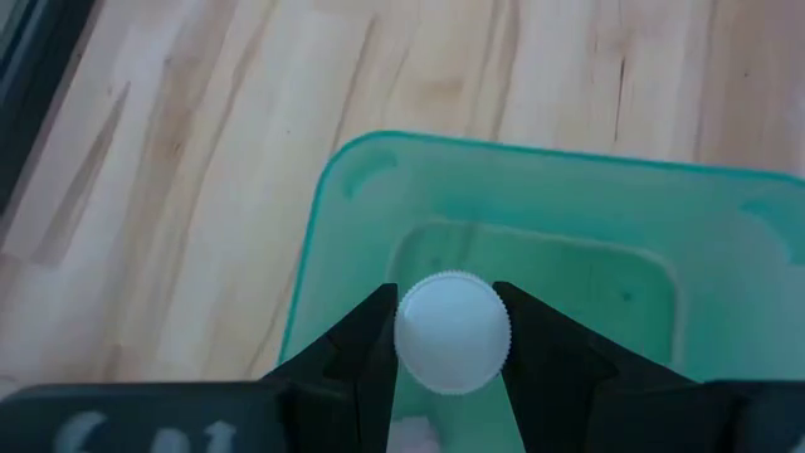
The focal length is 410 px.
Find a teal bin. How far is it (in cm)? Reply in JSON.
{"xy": [652, 246], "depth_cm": 15.3}
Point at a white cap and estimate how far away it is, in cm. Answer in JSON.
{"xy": [450, 322], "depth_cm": 9.3}
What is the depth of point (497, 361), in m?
0.091
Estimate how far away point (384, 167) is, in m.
0.125
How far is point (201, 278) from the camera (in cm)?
18.9
